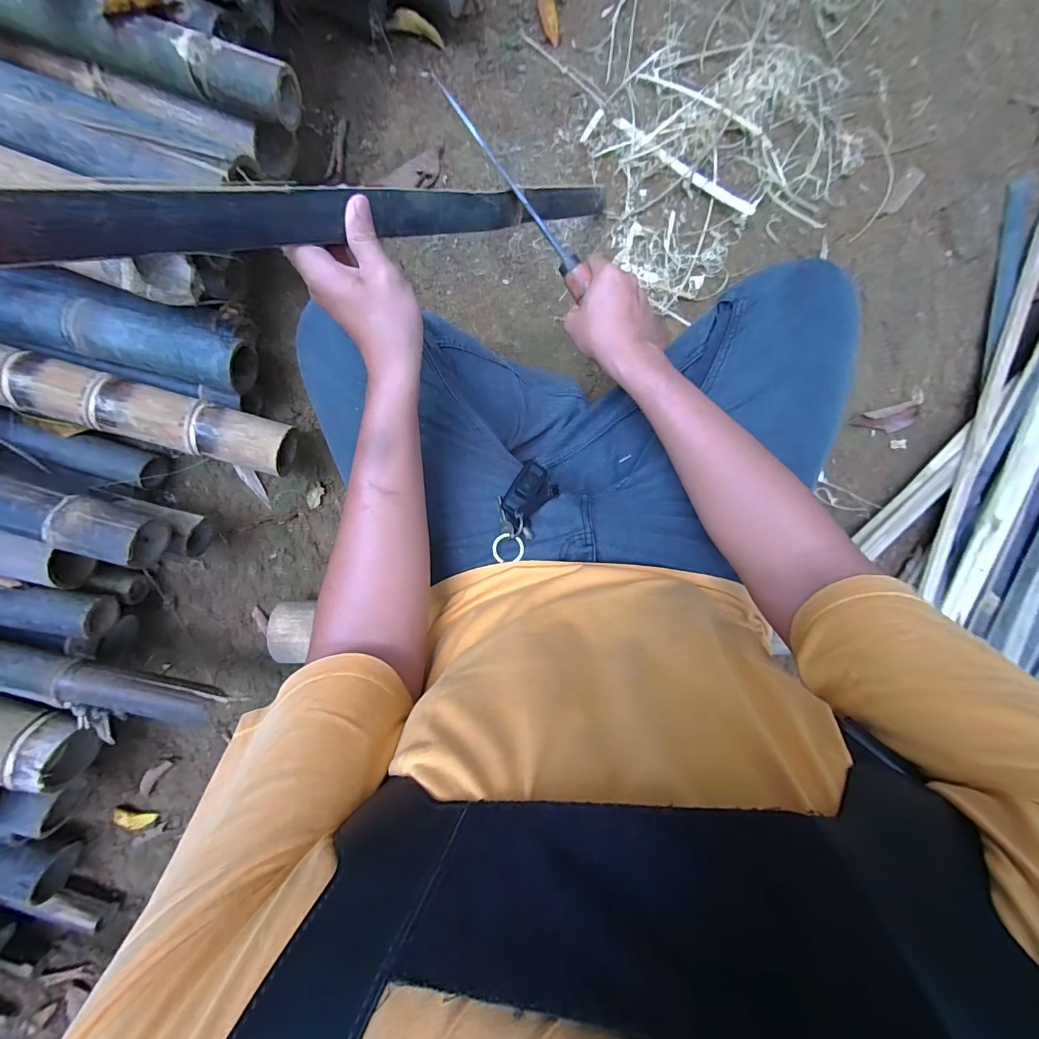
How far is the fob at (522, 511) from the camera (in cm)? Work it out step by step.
Endpoints: (544, 469), (493, 560)
True span ≈ 11.1 cm
Apparent span = √((544 − 493)² + (560 − 469)²) = 104 px
Focal length ≈ 440 px
Distance = focal length × true span ÷ apparent span = 440 × 11.1 ÷ 104 = 47.0 cm
